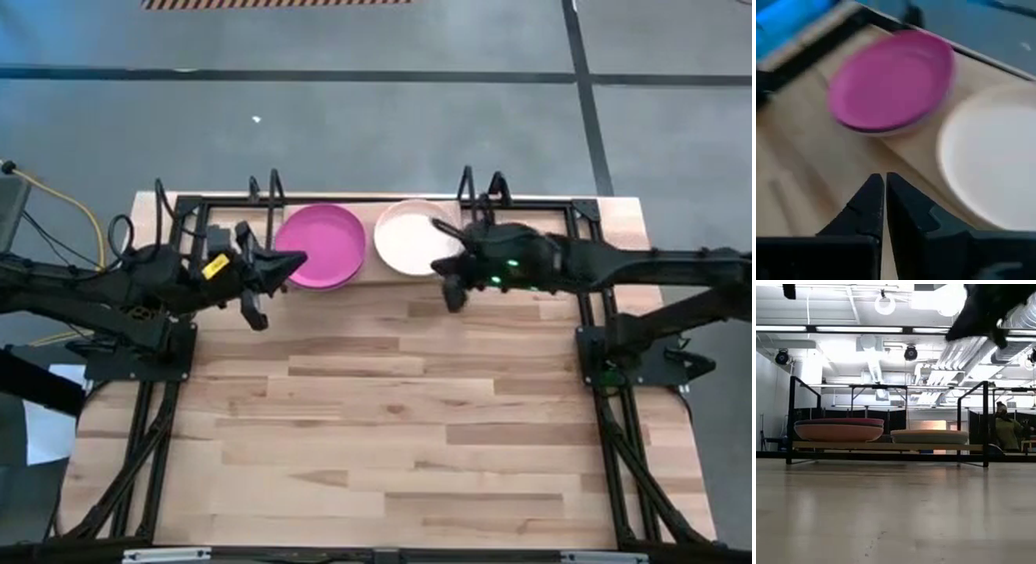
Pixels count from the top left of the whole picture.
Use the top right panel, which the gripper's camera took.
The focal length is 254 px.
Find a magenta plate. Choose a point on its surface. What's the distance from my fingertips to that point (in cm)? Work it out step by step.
Where the fingertips would meet: pixel (884, 184), depth ≈ 10.9 cm
Magenta plate: pixel (893, 78), depth ≈ 39.8 cm
Ahead = object depth - fingertip depth = 39.8 - 10.9 = 28.9 cm
Right of the fingertips ≈ 4.2 cm
Down from the fingertips ≈ -11.8 cm
Straight-line distance = √(ahead² + right² + down²) = √(28.9² + 4.2² + (-11.8)²) = 31.5 cm
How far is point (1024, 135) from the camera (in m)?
0.28
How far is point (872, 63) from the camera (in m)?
0.42
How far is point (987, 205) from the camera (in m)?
0.25
